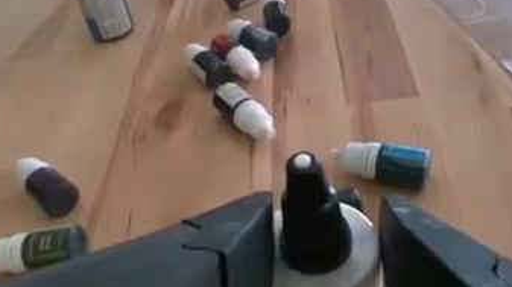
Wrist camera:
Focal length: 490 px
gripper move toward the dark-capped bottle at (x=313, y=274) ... left 0.5 cm, down 0.5 cm, back 1.5 cm
